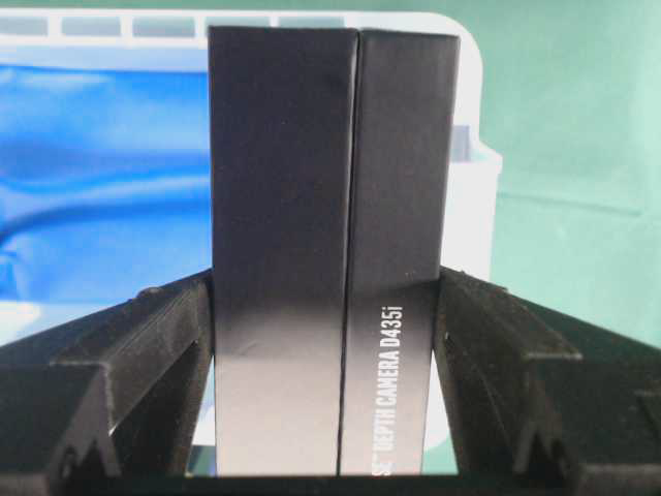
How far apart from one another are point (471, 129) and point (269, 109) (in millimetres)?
167

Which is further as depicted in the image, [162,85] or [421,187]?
[162,85]

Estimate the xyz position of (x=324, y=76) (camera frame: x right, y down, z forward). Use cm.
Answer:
(0.0, -3.4, 12.7)

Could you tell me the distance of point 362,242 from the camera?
140 mm

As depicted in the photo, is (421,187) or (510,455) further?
(421,187)

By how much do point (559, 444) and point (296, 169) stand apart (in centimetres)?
7.3

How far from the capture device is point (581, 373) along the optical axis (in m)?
0.087

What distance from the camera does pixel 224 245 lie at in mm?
136

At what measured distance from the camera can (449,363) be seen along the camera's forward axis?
136 mm

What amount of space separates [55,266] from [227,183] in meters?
0.335

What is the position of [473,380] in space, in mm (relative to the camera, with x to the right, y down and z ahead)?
(28, 23, 127)

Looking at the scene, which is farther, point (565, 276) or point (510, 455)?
point (565, 276)

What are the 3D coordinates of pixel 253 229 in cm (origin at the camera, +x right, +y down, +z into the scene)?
(-1.5, -0.6, 13.6)

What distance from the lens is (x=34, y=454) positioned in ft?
0.253

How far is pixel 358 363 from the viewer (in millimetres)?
149

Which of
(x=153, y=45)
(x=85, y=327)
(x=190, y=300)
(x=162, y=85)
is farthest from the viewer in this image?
(x=162, y=85)

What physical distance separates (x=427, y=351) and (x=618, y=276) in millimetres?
348

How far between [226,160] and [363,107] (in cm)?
2.8

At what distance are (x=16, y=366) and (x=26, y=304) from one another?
382 mm

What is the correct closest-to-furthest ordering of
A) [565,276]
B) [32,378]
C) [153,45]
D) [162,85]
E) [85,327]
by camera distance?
[32,378] → [85,327] → [153,45] → [162,85] → [565,276]

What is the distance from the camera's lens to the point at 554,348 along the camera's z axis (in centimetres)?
9.6

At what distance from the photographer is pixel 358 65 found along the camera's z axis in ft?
0.417

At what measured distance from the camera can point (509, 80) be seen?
424 millimetres
